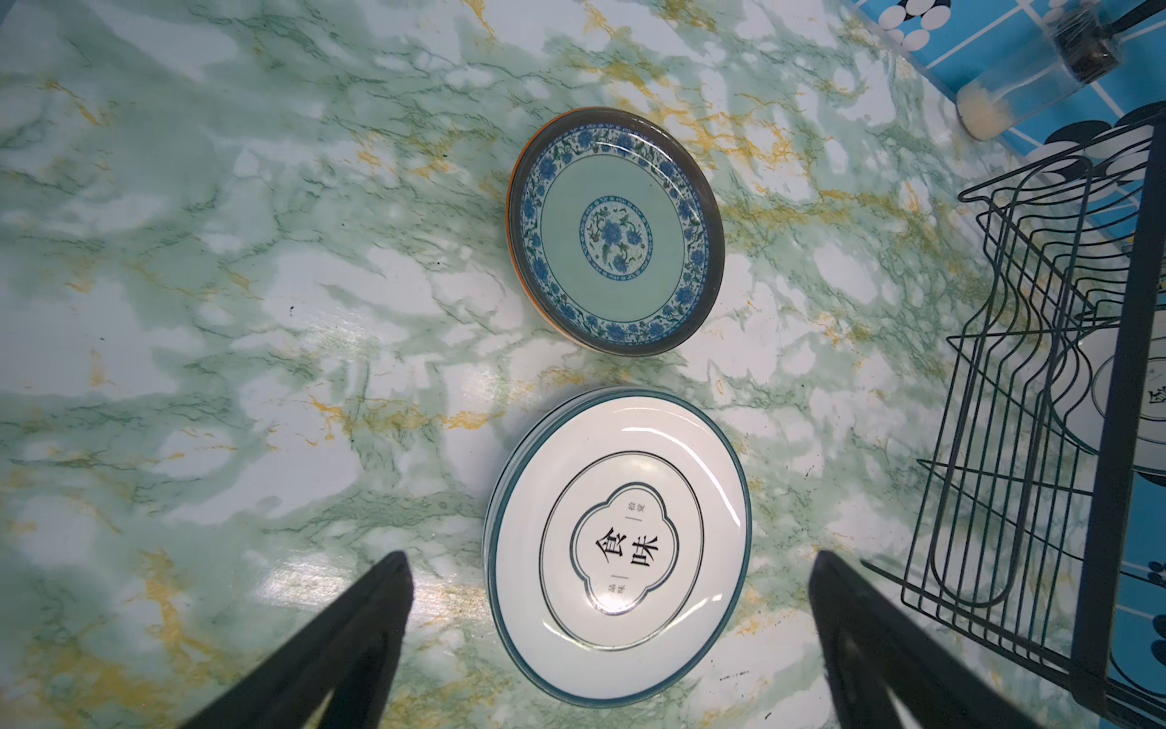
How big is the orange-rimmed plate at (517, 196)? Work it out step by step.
Real span ≈ 15.1 cm
Opposite edges: (615, 109), (615, 355)
Apparent span = 355 − 109 = 246 px
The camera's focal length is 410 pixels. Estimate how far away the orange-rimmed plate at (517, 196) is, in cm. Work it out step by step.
Distance from the camera = focal length × real span / apparent span = 410 × 15.1 / 246 = 25.2 cm
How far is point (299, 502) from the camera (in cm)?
22.6
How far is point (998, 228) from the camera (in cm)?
48.7
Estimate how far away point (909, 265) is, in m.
0.42
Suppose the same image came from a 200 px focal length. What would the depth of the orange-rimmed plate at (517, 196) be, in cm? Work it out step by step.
Distance from the camera = focal length × real span / apparent span = 200 × 15.1 / 246 = 12.3 cm
